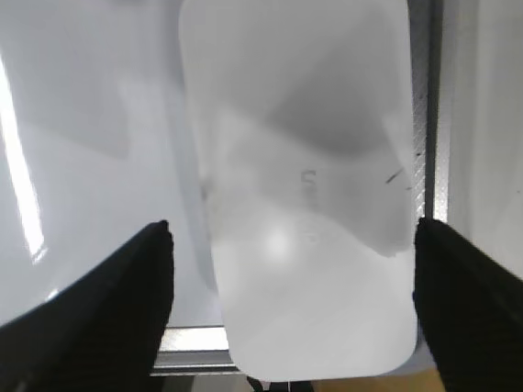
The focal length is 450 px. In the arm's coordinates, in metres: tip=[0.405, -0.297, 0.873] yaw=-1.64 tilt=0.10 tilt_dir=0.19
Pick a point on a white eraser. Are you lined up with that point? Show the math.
White eraser: at (298, 162)
Where the gripper would land: (291, 232)
Offset right in the image ≈ 0.002 m
Offset up in the image ≈ 0.020 m
Image right, in the arm's axes = (cos(yaw), sin(yaw)) = (cos(-1.64), sin(-1.64)) = (-0.069, -0.998)
Image up, in the arm's axes = (-sin(yaw), cos(yaw)) = (0.998, -0.069)
Move = offset right * image right + offset up * image up = 0.002 * (-0.069, -0.998) + 0.020 * (0.998, -0.069) = (0.020, -0.003) m
Goal = tip + move = (0.405, -0.297) + (0.020, -0.003) = (0.425, -0.300) m
Distance to move = sqrt(0.020^2 + (-0.003)^2) = 0.02022 m
Lined up (within 0.02 m)? 0.02022 >= 0.02, so no
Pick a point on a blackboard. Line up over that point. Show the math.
Blackboard: at (83, 135)
Where the gripper would land: (291, 232)
Offset right in the image ≈ -0.072 m
Offset up in the image ≈ 0.018 m
Image right, in the arm's axes = (cos(yaw), sin(yaw)) = (cos(-1.64), sin(-1.64)) = (-0.069, -0.998)
Image up, in the arm's axes = (-sin(yaw), cos(yaw)) = (0.998, -0.069)
Move = offset right * image right + offset up * image up = -0.072 * (-0.069, -0.998) + 0.018 * (0.998, -0.069) = (0.023, 0.071) m
Goal = tip + move = (0.405, -0.297) + (0.023, 0.071) = (0.428, -0.226) m
Distance to move = sqrt(0.023^2 + 0.071^2) = 0.075 m
Lined up already (within 0.02 m)? 0.075 >= 0.02, so no
